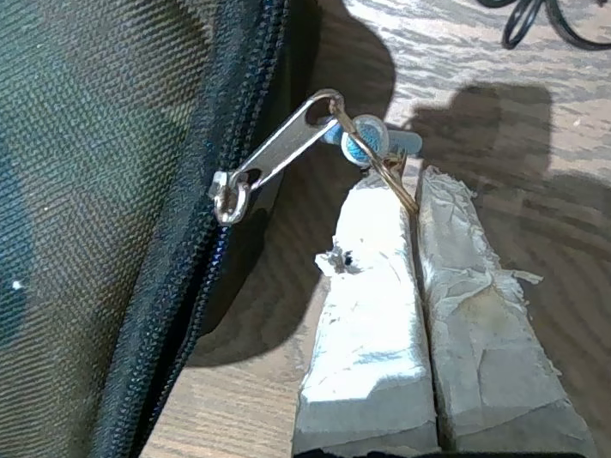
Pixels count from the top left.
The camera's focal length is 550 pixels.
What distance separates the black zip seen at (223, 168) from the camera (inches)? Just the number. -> 4.8
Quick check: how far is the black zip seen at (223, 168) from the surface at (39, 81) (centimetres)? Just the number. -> 3.8
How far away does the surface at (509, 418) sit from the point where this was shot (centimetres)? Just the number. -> 7.0
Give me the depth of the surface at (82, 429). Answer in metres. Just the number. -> 0.138
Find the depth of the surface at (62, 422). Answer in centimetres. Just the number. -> 13.6
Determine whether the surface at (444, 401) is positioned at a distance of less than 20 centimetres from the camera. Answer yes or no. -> yes
